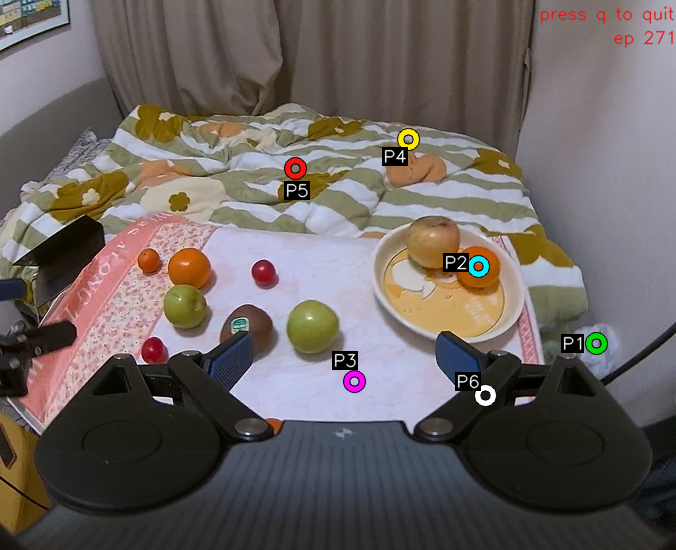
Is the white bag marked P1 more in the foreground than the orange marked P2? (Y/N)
N
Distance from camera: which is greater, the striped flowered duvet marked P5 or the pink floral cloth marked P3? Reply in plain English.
The striped flowered duvet is farther.
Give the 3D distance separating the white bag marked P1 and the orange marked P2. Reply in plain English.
It's about 56.0 centimetres.
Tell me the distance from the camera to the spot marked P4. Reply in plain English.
Close to 116.5 centimetres.
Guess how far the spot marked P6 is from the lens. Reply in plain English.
Somewhere near 6.8 centimetres.
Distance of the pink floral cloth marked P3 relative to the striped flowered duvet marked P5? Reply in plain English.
Close to 82.0 centimetres.
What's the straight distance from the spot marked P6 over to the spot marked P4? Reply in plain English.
Close to 122.9 centimetres.
